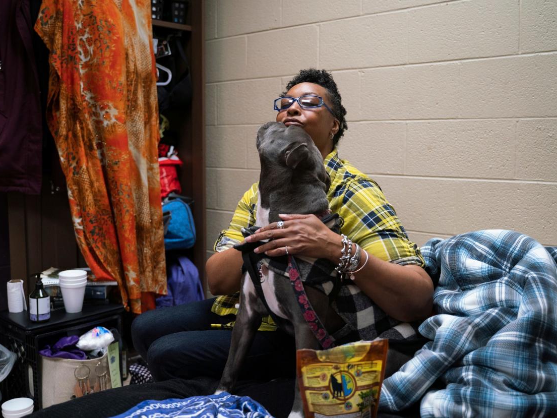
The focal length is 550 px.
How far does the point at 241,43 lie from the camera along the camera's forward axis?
3065 mm

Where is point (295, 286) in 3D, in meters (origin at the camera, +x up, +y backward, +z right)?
(-0.19, -1.32, 0.04)

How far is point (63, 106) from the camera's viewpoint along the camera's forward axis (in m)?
2.51

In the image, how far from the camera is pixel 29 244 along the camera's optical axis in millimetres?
2731

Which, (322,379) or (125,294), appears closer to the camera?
(322,379)

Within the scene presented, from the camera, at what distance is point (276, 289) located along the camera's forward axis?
135 cm

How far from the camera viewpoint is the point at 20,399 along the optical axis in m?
2.16

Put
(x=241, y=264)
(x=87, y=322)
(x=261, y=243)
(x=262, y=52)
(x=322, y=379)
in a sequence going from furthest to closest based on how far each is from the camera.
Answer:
(x=262, y=52)
(x=87, y=322)
(x=241, y=264)
(x=261, y=243)
(x=322, y=379)

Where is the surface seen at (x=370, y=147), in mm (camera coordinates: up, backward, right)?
(286, -2559, 430)

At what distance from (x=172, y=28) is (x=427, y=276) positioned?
2.25 metres

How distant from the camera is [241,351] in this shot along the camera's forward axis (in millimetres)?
1497

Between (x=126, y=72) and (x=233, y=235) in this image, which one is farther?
(x=126, y=72)

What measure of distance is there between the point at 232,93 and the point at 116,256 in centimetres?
114

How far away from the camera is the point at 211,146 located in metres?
3.28

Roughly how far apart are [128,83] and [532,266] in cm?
204

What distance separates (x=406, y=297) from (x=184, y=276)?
6.06ft

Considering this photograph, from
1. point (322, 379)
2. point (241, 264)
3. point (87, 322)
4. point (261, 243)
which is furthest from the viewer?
point (87, 322)

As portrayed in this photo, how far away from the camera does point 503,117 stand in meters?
2.16

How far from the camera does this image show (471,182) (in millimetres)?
2265

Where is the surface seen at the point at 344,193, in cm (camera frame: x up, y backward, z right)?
(4, -158, 19)

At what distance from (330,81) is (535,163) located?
34.5 inches

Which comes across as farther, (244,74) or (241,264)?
(244,74)

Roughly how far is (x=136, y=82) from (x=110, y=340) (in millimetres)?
1260
